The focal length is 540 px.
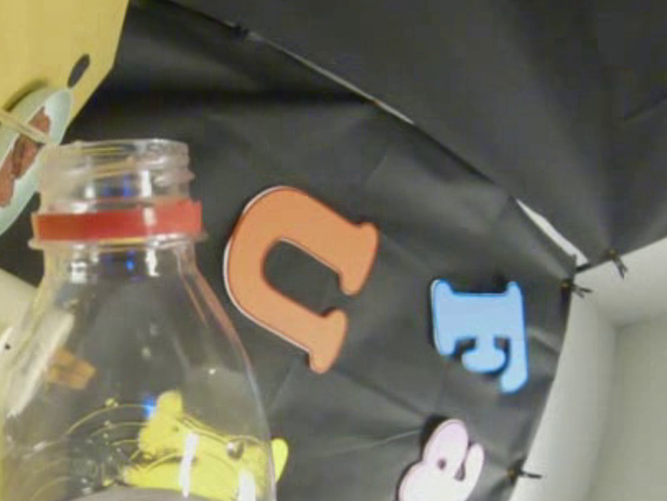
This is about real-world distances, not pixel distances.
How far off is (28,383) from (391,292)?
106.3 cm

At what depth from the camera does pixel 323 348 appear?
38.98 inches

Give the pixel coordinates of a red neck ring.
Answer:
[121, 223]

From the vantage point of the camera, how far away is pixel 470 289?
4.258 feet

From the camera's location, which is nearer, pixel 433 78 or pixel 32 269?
pixel 32 269

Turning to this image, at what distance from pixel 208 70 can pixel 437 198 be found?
59.0cm

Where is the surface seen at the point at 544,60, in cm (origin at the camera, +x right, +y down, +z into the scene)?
(48.2, -45.3, 101.7)

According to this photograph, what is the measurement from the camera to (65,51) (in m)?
0.595

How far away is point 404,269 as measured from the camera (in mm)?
1168

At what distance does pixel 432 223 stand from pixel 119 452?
118.7 cm

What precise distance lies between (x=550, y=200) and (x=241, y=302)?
3.058 feet

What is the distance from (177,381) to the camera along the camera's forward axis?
9.0 cm

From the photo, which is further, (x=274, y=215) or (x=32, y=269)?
(x=274, y=215)

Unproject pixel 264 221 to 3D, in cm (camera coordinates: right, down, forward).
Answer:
(-12.1, -5.9, 95.9)

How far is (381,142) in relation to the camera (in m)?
1.170

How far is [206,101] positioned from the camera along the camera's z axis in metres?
0.952

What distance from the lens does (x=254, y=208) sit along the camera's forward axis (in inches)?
37.42

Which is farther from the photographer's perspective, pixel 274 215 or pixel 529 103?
pixel 529 103
